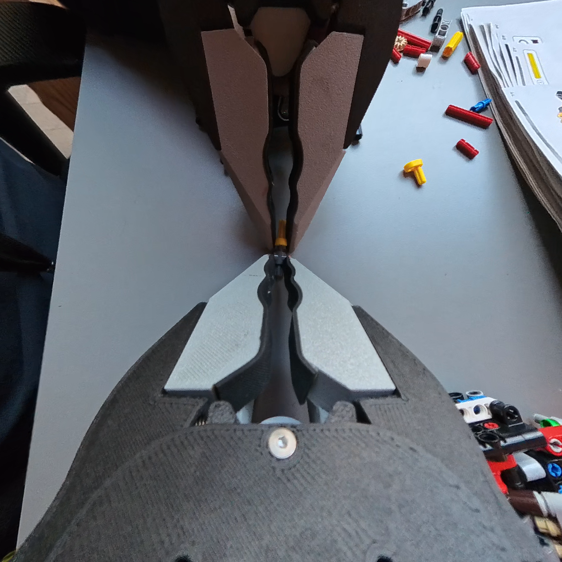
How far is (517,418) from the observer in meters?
0.105

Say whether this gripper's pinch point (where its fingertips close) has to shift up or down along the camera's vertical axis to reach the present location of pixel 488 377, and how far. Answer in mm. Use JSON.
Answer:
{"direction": "down", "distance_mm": 69}

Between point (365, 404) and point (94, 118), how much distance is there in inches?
10.63

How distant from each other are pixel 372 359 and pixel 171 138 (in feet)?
0.679

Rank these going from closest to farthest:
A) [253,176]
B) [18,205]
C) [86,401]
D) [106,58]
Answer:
[253,176], [86,401], [18,205], [106,58]

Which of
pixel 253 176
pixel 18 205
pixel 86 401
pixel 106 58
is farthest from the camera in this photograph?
pixel 106 58

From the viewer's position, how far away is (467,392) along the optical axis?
5.05 inches

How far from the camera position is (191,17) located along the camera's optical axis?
89 millimetres

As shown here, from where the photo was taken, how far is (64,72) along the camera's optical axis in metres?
0.233

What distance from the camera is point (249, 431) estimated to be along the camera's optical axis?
0.052 metres

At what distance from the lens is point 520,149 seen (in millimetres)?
156

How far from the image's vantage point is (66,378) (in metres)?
0.147

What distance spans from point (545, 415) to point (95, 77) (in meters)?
0.394

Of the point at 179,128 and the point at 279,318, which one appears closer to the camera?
the point at 279,318

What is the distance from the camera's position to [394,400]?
0.062 metres

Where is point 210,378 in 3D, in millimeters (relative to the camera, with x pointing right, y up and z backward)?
(-20, -27, -67)

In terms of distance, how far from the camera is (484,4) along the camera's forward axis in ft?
0.629

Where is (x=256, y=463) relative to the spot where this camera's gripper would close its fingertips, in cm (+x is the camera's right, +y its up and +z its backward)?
(-0.4, -5.0, 10.6)

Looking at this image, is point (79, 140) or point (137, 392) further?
point (79, 140)

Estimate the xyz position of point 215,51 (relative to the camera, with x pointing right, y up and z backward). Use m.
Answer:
(-0.026, 0.092, -0.094)

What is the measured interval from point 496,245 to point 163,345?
19.5 centimetres

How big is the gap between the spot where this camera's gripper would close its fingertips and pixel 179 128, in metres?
0.135

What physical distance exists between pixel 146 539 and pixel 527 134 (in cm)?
24.9

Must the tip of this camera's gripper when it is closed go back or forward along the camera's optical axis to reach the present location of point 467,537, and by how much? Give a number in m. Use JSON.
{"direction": "back", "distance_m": 0.114}

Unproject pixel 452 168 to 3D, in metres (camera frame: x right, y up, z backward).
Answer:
(0.119, 0.078, -0.163)

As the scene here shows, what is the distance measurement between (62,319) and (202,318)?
134 mm

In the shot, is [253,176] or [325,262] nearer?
[253,176]
